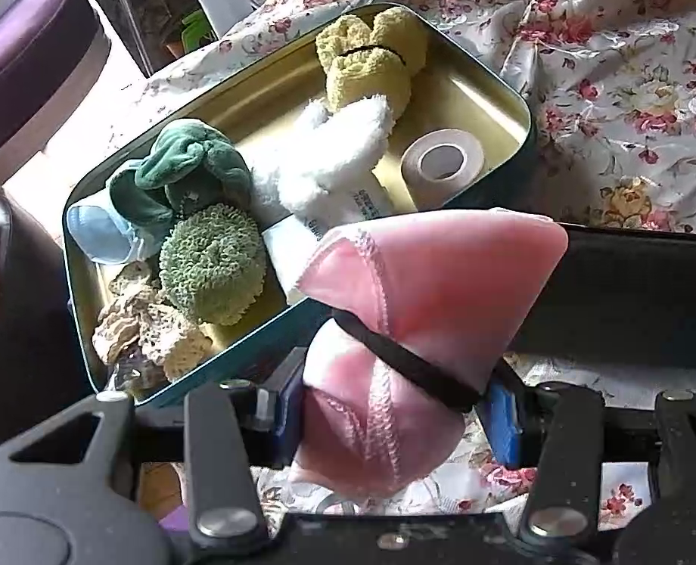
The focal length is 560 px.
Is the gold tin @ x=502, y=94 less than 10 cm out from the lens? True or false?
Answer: false
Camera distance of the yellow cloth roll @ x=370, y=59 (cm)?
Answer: 33.3 cm
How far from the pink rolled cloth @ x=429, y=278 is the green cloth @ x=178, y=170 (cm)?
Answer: 23.3 cm
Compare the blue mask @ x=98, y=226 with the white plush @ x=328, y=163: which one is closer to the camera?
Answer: the white plush
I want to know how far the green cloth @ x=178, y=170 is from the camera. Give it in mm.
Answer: 306 mm
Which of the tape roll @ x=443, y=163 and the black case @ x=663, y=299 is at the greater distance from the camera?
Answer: the tape roll
